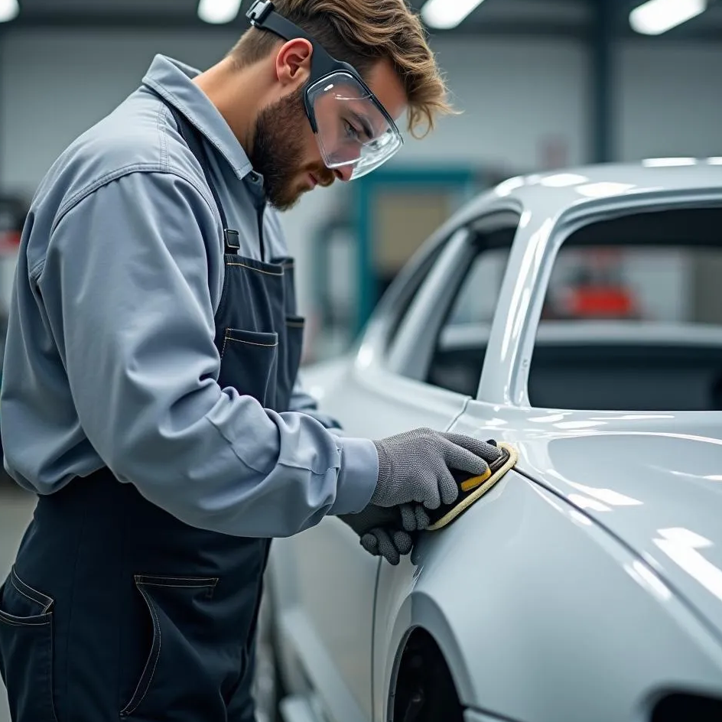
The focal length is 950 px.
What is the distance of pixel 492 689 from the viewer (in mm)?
1135

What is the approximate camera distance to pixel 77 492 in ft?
4.57

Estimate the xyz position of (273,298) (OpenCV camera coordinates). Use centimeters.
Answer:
(-14, -10, 154)

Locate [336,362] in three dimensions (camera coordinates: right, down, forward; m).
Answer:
(-0.08, 0.01, 3.24)

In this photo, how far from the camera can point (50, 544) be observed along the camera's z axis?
141cm

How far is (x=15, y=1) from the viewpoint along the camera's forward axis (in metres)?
8.91

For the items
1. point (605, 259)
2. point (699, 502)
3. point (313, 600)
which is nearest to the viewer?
point (699, 502)

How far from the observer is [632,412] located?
1552 millimetres

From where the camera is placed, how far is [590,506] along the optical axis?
1216mm

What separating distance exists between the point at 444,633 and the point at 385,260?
876 cm

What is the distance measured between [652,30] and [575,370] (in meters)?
7.06

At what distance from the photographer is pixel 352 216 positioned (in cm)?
951

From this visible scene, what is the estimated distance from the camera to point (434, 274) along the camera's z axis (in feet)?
8.19

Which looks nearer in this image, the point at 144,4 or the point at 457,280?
the point at 457,280

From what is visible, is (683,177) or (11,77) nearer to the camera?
(683,177)

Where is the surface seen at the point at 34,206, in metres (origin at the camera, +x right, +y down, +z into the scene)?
(-0.46, -0.22, 1.34)

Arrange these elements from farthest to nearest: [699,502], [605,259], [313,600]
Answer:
[605,259]
[313,600]
[699,502]

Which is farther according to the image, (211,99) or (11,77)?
(11,77)

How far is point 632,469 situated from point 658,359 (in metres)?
2.17

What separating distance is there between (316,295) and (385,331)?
824 centimetres

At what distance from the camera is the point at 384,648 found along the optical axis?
5.00 feet

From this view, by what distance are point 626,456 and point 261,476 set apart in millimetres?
530

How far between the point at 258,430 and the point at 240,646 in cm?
55
